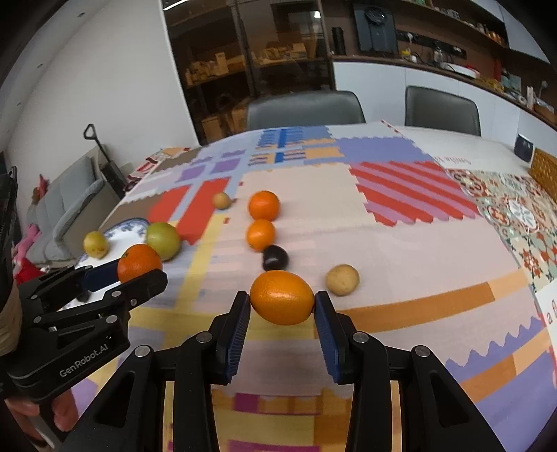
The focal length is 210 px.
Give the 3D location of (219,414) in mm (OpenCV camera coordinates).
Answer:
(-47, 131, 116)

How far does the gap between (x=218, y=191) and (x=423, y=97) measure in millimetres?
817

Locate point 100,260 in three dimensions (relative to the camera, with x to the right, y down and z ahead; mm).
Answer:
(-311, 36, 268)

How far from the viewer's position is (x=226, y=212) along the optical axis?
0.976 feet

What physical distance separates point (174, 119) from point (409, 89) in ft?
5.011

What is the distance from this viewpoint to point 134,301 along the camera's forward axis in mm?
109

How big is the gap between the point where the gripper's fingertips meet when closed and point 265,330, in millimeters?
55

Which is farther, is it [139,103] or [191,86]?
[139,103]

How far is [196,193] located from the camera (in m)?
0.362

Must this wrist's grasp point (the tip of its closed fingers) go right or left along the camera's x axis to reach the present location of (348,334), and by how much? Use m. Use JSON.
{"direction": "right", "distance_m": 0.025}

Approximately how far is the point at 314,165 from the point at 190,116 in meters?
1.069

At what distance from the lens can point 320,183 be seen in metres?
0.316

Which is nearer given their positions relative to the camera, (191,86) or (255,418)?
(255,418)

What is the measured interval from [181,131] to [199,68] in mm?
561

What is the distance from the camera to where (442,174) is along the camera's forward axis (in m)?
0.292

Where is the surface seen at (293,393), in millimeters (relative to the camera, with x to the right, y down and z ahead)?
(8, 110, 125)

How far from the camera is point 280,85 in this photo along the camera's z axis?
3.353ft

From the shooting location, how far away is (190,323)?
0.584 ft

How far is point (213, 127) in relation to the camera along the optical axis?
1153mm

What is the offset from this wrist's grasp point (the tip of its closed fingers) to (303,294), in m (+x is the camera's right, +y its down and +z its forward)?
(0.010, -0.008, -0.020)

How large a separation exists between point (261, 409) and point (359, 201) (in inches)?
10.04

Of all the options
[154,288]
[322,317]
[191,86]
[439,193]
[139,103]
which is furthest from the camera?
[139,103]

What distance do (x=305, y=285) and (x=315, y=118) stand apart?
2.001ft

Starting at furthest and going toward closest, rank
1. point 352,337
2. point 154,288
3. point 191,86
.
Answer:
point 191,86
point 154,288
point 352,337

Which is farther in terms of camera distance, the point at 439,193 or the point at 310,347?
the point at 439,193

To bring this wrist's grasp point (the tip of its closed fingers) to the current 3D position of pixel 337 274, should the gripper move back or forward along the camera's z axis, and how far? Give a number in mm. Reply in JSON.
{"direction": "forward", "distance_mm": 38}

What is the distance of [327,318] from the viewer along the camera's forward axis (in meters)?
0.088
